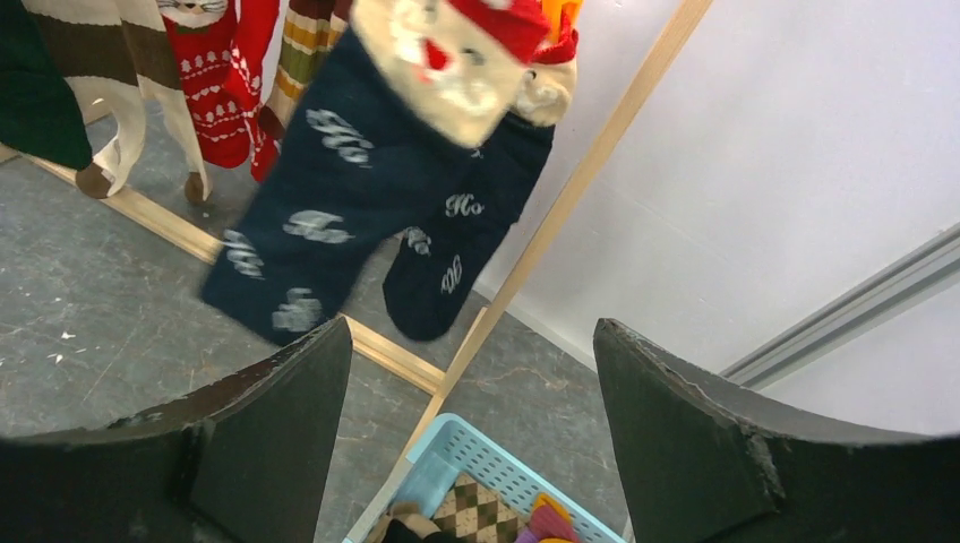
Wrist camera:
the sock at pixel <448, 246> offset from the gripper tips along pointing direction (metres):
0.148
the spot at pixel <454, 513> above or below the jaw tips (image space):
below
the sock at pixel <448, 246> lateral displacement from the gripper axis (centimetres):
left by 1.8
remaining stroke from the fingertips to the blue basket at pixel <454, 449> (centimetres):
9.8
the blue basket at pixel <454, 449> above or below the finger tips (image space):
below
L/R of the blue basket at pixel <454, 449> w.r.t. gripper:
left
